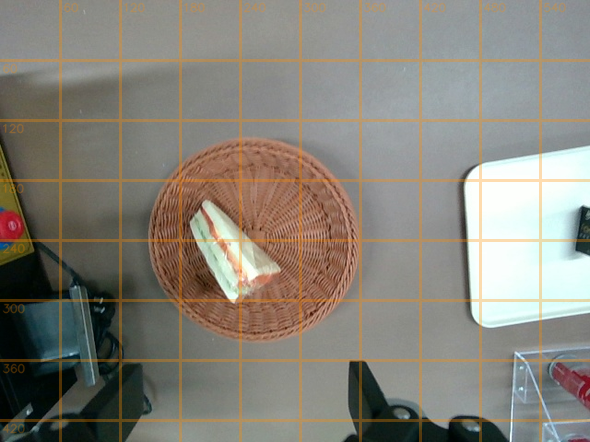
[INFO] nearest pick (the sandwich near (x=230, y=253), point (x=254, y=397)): The sandwich near (x=230, y=253)
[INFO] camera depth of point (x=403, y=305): 57.0 cm
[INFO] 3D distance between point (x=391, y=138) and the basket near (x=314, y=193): 13.8 cm
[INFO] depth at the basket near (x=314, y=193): 51.6 cm
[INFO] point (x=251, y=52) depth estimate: 49.9 cm
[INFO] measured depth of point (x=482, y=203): 53.6 cm
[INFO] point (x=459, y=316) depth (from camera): 57.4 cm
